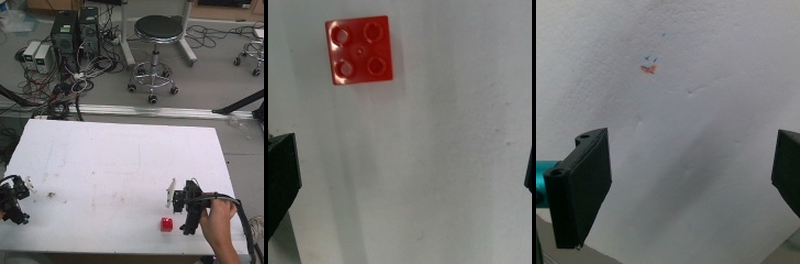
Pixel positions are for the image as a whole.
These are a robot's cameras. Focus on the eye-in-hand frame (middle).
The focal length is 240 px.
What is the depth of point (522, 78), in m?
0.163
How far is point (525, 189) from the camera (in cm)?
18.3
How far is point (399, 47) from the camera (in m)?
0.156
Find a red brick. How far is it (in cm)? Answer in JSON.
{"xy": [359, 50], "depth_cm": 11.8}
